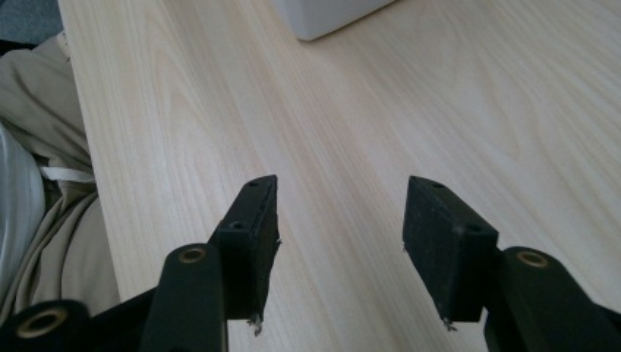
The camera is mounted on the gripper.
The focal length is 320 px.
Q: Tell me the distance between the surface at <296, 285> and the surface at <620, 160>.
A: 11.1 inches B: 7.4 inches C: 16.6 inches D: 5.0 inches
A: B: 7.4 inches
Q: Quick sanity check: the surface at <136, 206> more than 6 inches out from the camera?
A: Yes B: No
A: A: Yes
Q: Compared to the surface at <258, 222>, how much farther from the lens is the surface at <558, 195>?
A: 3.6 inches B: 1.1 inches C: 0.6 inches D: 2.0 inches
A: A: 3.6 inches
